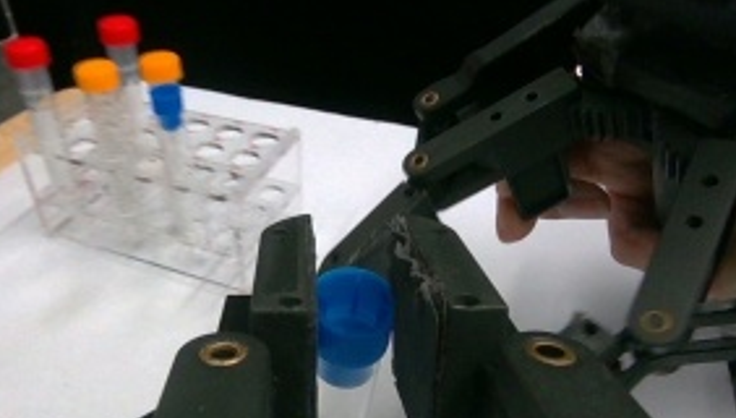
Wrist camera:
<question>What's the z-distance of the spot at (160, 283) from the camera? Tell me briefly.</question>
<answer>Estimated at 329 mm.</answer>
<question>I want to know how far the spot at (178, 207) is from the camera. Tell me briefly.</question>
<answer>It's about 307 mm away.</answer>
<question>Now determine: the spot at (11, 283) or the spot at (638, 87), which is farther from the camera? Tell me briefly.</question>
<answer>the spot at (11, 283)</answer>
<question>Identify the one closer to the camera: the spot at (129, 139) or the spot at (191, 66). Tell me briefly.</question>
<answer>The spot at (129, 139) is nearer the lens.</answer>
<question>What is the distance between the spot at (129, 139) and the spot at (178, 207), measured point to point? Tell me briefly.</question>
<answer>About 54 mm, straight-line.</answer>
<question>The spot at (191, 66) from the spot at (11, 283), distance? Tell me briefly.</question>
<answer>835 mm or so.</answer>
<question>what is distance between the spot at (16, 207) and the spot at (160, 283)
Tell me briefly.</question>
<answer>144 mm or so.</answer>
